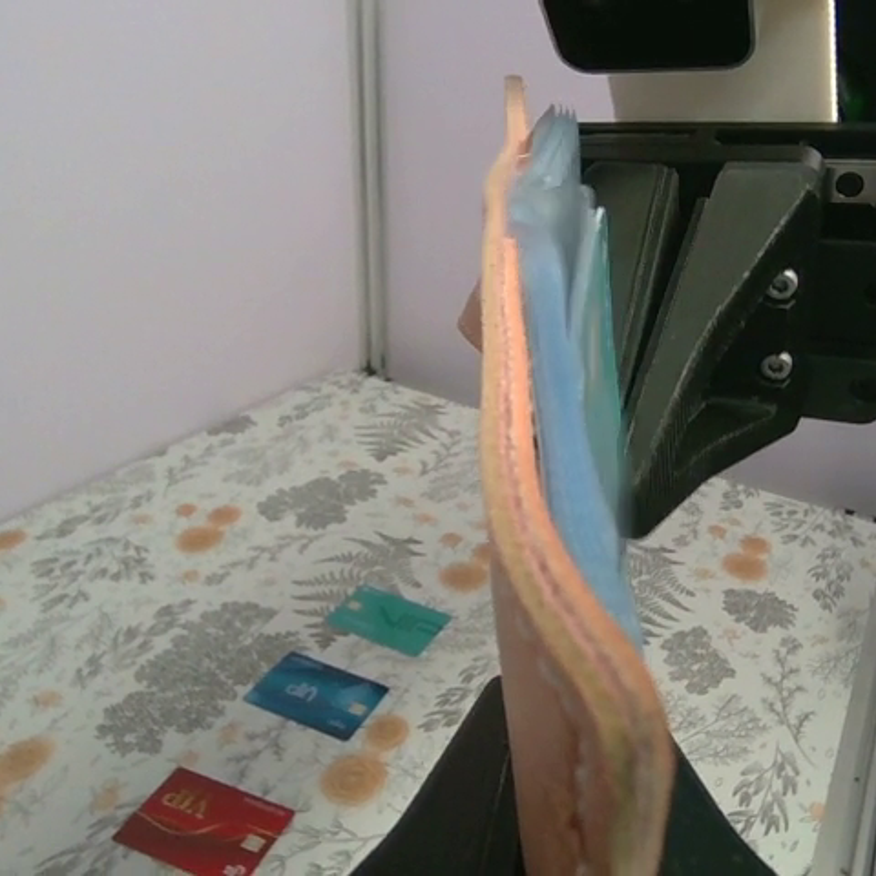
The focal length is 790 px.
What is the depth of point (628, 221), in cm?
16.3
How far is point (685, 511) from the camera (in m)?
0.788
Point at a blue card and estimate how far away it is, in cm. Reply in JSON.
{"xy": [307, 692], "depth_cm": 54.5}
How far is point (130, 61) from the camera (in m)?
0.692
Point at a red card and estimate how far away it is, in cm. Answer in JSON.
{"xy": [207, 829], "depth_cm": 44.7}
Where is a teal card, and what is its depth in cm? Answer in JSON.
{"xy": [378, 615], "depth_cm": 62.0}
